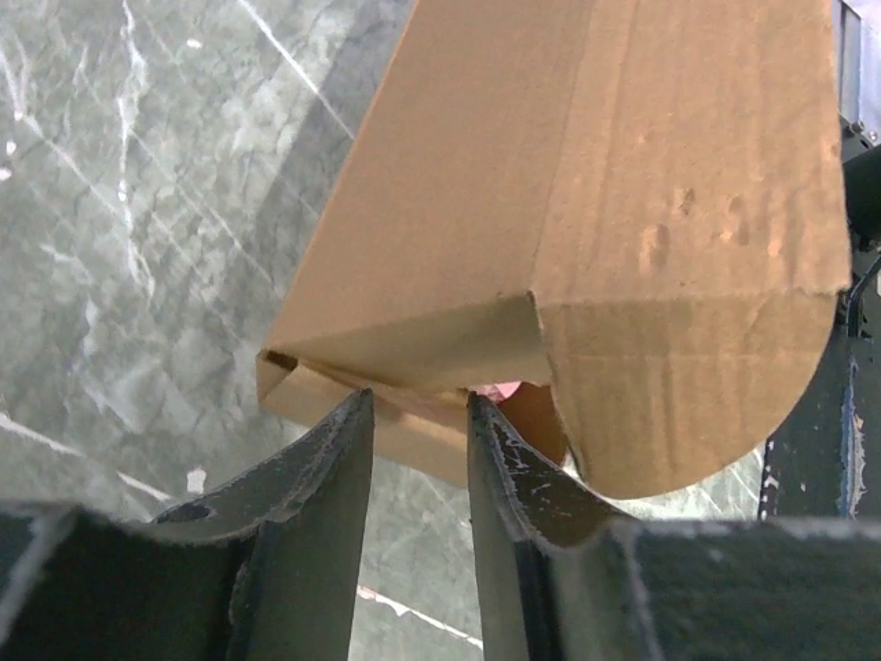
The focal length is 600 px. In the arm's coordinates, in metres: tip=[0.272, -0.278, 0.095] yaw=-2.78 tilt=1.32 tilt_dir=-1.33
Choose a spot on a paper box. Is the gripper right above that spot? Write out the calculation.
Paper box: at (581, 237)
Spot straight below the gripper: (420, 403)
Error right in the image ≈ 0.006 m
Error up in the image ≈ 0.016 m
Image right, in the arm's axes = (cos(yaw), sin(yaw)) = (cos(-2.78), sin(-2.78)) = (-0.935, -0.354)
Image up, in the arm's axes = (-sin(yaw), cos(yaw)) = (0.354, -0.935)
Move = error right × image right + error up × image up = 0.006 × (-0.935, -0.354) + 0.016 × (0.354, -0.935) = (0.000, -0.017) m
New position = tip + move = (0.272, -0.278) + (0.000, -0.017) = (0.272, -0.295) m
Length of the move = √(0.000² + (-0.017)²) = 0.017 m
Lined up (within 0.02 m)? 0.017 < 0.02, so yes
